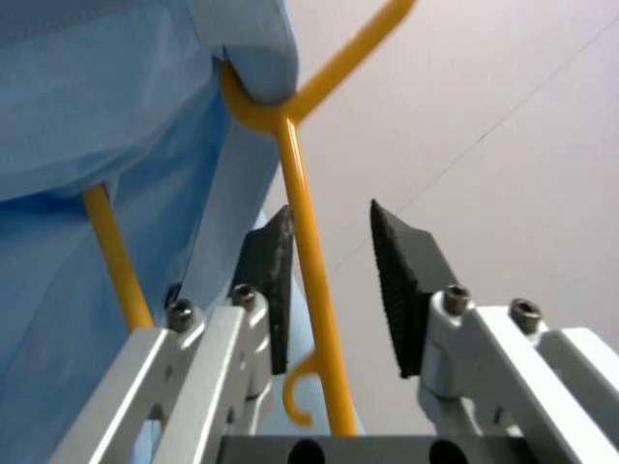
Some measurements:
Question: The spot at pixel (447, 212) from the spot at pixel (456, 148), distance? Measure in centimetres.
Answer: 10

Question: Does the spot at pixel (507, 285) fall at a range of less than 40 cm from the camera? Write 1 for yes and 0 for no.
Answer: 0

Question: What's the z-distance of the spot at pixel (565, 205) from the camera? Measure in centimetres.
Answer: 58

Question: Between the spot at pixel (433, 111) and the spot at pixel (507, 285), what's the distance? Measure in centimetres.
Answer: 29

